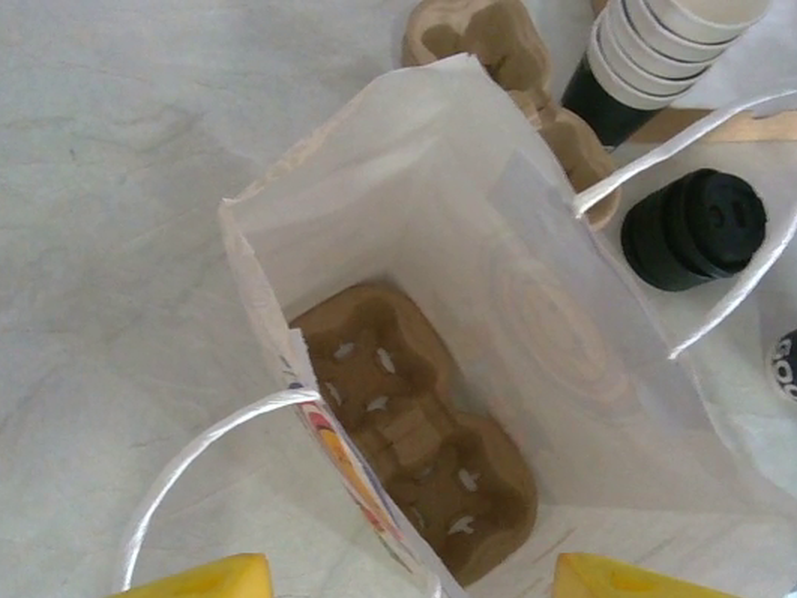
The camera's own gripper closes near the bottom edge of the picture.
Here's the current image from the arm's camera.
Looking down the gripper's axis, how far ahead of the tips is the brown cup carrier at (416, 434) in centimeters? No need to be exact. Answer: 28 cm
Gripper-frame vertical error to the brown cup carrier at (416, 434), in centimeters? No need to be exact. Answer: down: 15 cm
